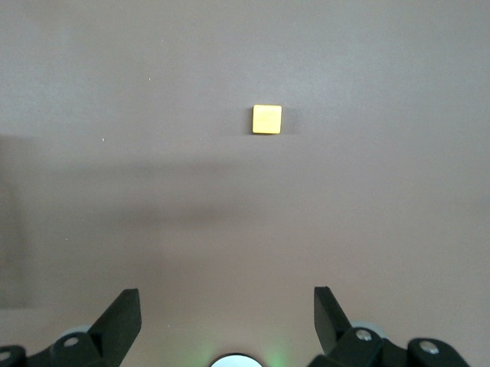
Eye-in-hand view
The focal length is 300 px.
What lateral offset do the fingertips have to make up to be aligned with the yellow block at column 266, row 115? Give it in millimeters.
Approximately 49 millimeters right.
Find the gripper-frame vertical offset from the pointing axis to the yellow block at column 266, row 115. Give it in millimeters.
The gripper should go 142 millimeters up.
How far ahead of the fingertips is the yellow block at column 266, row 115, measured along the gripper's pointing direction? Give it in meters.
0.397 meters forward.
